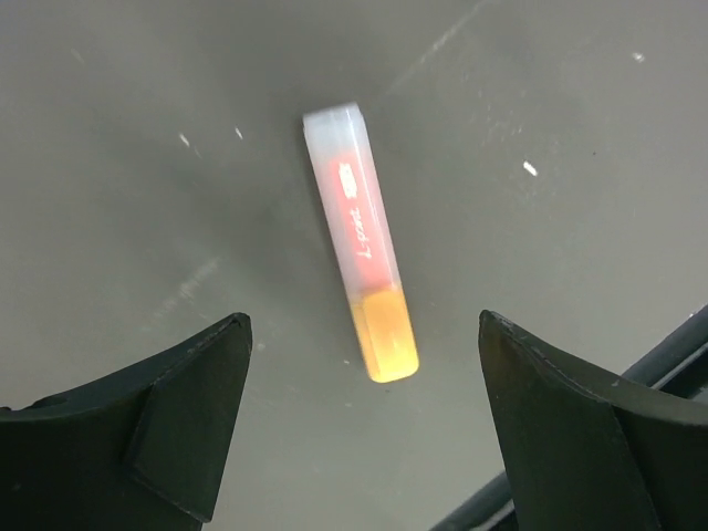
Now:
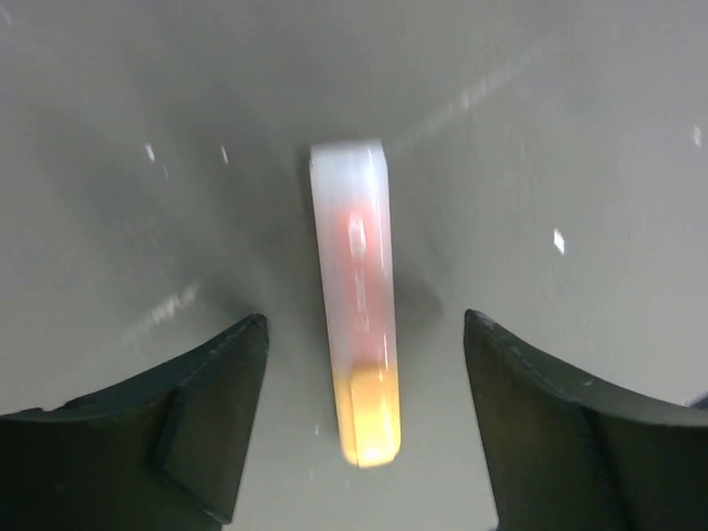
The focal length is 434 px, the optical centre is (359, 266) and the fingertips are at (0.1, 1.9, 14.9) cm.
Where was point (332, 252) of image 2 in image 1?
[330, 197]
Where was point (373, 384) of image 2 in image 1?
[382, 303]
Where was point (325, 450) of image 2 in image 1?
[355, 377]
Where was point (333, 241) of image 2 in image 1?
[330, 188]
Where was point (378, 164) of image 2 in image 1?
[356, 119]
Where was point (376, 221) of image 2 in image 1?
[362, 166]
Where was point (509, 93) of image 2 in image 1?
[458, 46]
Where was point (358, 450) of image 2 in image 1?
[379, 365]
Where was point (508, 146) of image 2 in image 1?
[466, 90]
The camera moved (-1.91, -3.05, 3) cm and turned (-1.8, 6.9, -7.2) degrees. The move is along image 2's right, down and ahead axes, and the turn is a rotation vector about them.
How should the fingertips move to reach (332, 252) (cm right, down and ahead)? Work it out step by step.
In image 1: (330, 197)
Lens distortion: small
Without the rotation = (330, 197) rotated by (1.8, -6.9, 7.2) degrees = (287, 175)
Disparity in y = 175 - 252 = -77 px
Pixels from centre = 175 - 266 = -91 px
Depth = (focal length * move down - pixels from centre * move ahead) / disparity = (434 * (-3.05) - (-91) * 3) / (-77) = (-1323.7 - (-273)) / (-77) = -1050.7 / (-77) = 13.6 cm
Right of the camera = (x - centre x) * depth / focal length = (332 - 359) * 13.6 / 434 = -0.8 cm
Down from the camera = (y - centre y) * depth / focal length = (252 - 266) * 13.6 / 434 = -0.4 cm
Offset = (right, down, depth) - fingertips = (-0.8, -0.4, 13.6) - (0.1, 1.9, 14.9) = (-0.9, -2.3, -1.3) cm
Between the fingers? no
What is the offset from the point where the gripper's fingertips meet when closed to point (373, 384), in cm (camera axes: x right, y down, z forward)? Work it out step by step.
In image 1: (382, 303)
Lens distortion: small
Without the rotation = (382, 303) rotated by (1.8, -6.9, 7.2) degrees = (326, 289)
Disparity in y = 289 - 384 = -95 px
Pixels from centre = 289 - 266 = 23 px
Depth = (focal length * move down - pixels from centre * move ahead) / disparity = (434 * (-3.05) - 23 * 3) / (-95) = (-1323.7 - 69) / (-95) = -1392.7 / (-95) = 14.7 cm
Right of the camera = (x - centre x) * depth / focal length = (373 - 359) * 14.7 / 434 = 0.5 cm
Down from the camera = (y - centre y) * depth / focal length = (384 - 266) * 14.7 / 434 = 4.0 cm
Offset = (right, down, depth) - fingertips = (0.5, 4.0, 14.7) - (0.1, 1.9, 14.9) = (0.4, 2.1, -0.2) cm
Between the fingers? maybe
